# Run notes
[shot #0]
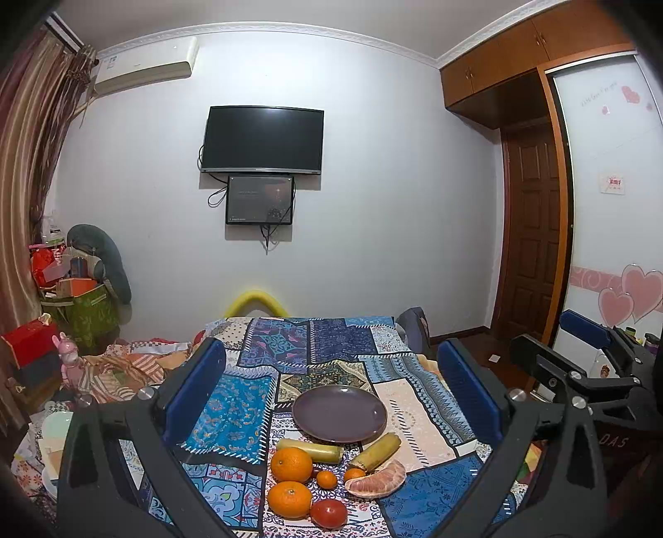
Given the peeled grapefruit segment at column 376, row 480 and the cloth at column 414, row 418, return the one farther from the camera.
the cloth
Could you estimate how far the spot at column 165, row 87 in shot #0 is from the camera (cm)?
111.9 cm
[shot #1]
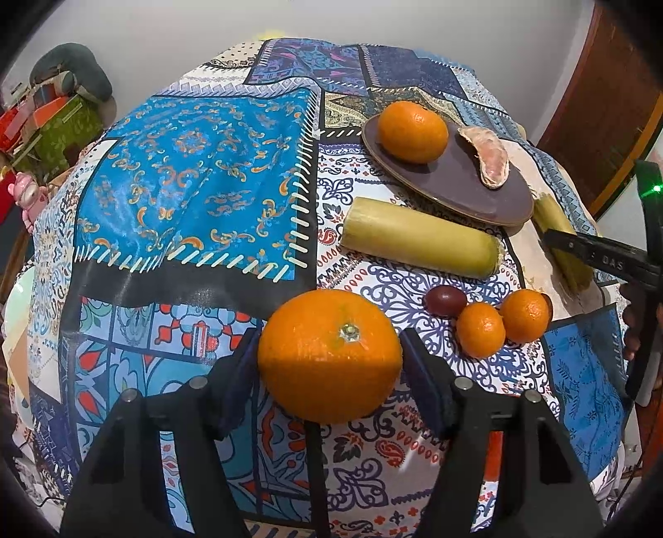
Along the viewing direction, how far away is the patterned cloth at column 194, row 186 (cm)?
17.2 cm
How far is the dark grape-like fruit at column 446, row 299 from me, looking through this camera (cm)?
14.0 cm
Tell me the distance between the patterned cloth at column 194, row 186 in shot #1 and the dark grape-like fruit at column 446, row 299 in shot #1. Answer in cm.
19.6 cm
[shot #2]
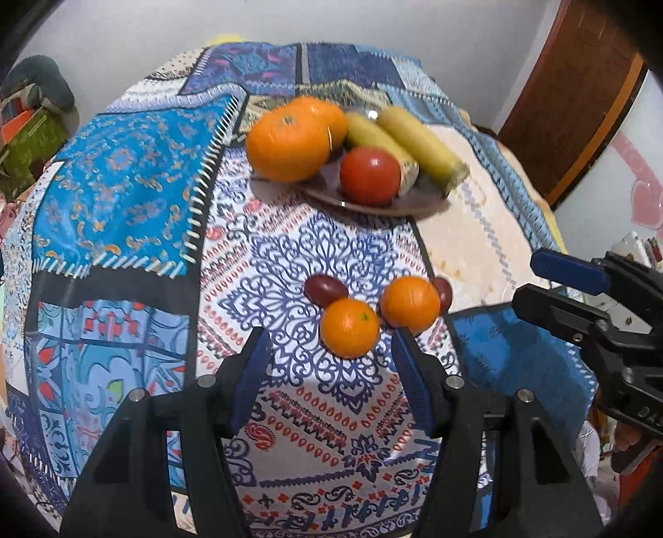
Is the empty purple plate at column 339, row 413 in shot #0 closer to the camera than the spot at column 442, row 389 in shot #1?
no
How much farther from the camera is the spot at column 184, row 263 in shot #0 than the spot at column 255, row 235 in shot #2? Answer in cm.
119.2 cm
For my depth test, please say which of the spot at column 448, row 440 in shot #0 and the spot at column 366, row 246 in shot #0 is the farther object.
the spot at column 366, row 246 in shot #0
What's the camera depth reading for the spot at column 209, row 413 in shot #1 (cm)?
6.1 cm
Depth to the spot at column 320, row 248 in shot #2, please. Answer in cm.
18.4 cm
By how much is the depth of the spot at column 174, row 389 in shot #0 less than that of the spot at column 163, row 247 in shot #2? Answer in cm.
9.1 cm
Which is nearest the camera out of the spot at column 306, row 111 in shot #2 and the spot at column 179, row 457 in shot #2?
the spot at column 179, row 457 in shot #2
